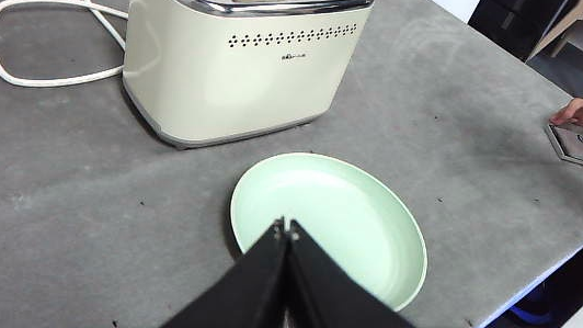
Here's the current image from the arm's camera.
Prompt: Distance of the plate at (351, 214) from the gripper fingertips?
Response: 40.8 cm.

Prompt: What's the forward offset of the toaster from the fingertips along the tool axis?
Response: 35.1 cm.

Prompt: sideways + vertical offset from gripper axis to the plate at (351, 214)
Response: Right: 7.1 cm, down: 19.3 cm.

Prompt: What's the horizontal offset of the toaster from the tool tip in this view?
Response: Left: 5.5 cm.

